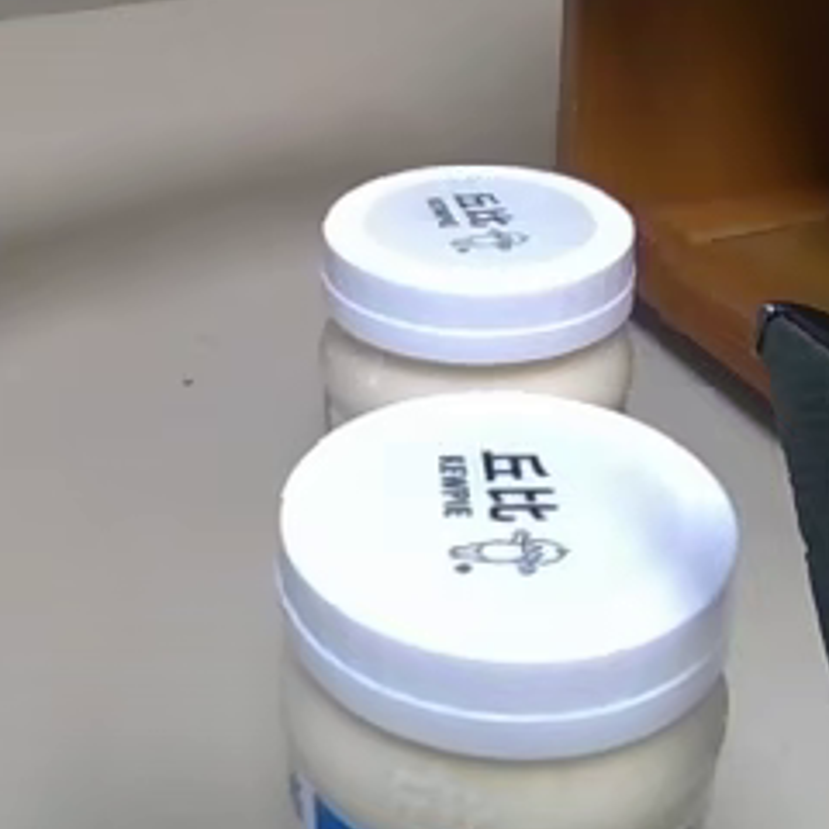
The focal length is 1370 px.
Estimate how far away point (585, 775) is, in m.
0.153
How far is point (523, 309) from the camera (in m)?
0.228
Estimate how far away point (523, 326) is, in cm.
22.9
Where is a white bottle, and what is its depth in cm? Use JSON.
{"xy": [506, 561], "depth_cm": 16.1}
